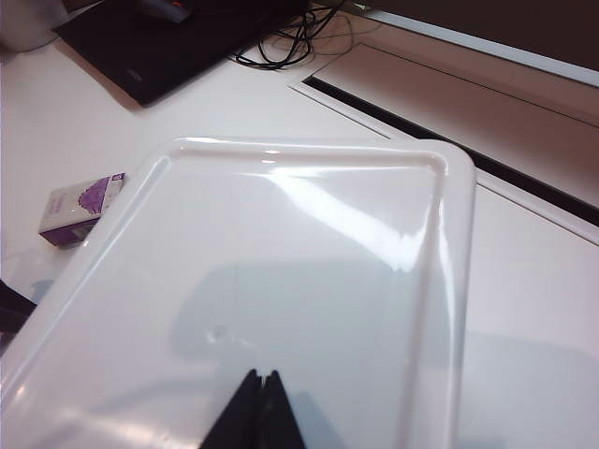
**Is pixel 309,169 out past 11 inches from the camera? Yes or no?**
No.

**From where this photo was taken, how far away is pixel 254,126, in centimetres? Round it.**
45 centimetres.

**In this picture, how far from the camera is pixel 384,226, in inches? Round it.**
5 inches.

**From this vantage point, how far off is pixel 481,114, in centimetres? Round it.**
39 centimetres.

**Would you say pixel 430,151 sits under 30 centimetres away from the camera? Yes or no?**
Yes.

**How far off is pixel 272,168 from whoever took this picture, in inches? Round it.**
7 inches.

